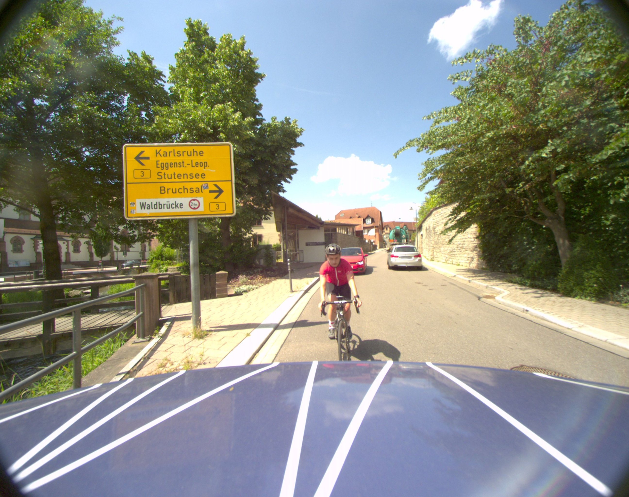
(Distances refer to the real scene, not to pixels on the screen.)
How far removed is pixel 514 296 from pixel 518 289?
1224mm

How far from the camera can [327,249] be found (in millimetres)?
23794

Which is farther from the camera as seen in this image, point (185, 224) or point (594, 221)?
point (594, 221)

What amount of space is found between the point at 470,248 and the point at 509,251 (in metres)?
3.02

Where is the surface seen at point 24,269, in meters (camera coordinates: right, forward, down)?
(-49.51, 37.58, 3.12)

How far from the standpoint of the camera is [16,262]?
3663 centimetres

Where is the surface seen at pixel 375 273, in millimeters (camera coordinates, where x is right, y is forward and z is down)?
(3354, 12473, 1274)

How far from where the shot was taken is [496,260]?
971 cm

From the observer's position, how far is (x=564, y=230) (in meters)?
6.21

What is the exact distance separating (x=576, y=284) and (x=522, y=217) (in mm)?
4347

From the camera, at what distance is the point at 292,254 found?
19696 millimetres

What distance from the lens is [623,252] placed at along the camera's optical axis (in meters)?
5.81

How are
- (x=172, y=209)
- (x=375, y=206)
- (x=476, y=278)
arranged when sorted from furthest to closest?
(x=375, y=206), (x=476, y=278), (x=172, y=209)

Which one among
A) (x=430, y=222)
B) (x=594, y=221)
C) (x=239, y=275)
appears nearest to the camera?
(x=594, y=221)

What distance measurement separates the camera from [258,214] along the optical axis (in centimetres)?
1686

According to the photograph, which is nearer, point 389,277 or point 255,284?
point 255,284

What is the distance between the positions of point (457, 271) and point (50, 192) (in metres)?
20.4

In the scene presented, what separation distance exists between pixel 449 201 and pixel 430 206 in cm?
1523

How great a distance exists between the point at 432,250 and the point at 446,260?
2.12 metres

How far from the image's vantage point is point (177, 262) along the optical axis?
68.8ft

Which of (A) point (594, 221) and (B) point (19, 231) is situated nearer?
(A) point (594, 221)

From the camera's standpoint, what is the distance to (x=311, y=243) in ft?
64.7

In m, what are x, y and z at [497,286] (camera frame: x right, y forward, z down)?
(6.47, 7.86, 1.27)
